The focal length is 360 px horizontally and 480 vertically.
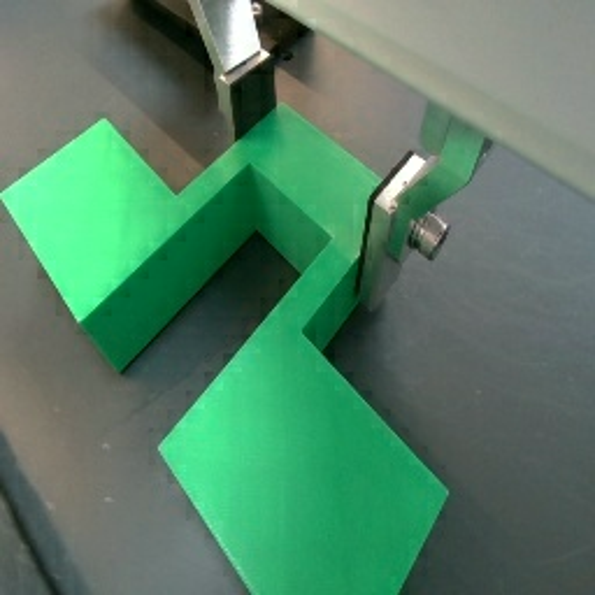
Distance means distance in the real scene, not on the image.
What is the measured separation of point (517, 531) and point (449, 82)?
0.355 feet

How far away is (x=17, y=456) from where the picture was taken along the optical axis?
0.13 m

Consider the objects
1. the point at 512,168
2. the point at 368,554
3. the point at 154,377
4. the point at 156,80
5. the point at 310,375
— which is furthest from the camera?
the point at 156,80

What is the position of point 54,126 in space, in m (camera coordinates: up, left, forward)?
(0.070, 0.130, 0.197)

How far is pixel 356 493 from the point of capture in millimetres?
101

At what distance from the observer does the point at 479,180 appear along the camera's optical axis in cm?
17.6

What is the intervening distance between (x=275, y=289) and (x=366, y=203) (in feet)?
0.15

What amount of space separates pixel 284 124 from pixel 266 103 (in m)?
0.01

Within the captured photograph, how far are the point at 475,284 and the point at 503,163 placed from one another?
0.06 metres

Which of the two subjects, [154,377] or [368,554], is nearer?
[368,554]

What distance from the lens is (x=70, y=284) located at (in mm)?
131

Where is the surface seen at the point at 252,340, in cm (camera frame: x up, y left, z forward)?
(-1.1, 1.3, 12.0)

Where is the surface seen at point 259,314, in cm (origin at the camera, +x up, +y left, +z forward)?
(-0.5, 1.3, 14.8)

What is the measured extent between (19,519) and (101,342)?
49 mm

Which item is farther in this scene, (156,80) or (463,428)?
(156,80)

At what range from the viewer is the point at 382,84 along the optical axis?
0.681ft

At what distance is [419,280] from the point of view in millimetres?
153

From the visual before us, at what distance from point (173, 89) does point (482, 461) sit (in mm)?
206

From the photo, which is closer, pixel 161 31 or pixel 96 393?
pixel 96 393

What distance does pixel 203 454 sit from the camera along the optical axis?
0.10m

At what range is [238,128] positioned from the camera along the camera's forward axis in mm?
162

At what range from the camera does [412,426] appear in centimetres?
12.9

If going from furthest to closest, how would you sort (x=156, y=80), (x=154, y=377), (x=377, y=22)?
(x=156, y=80) > (x=154, y=377) > (x=377, y=22)
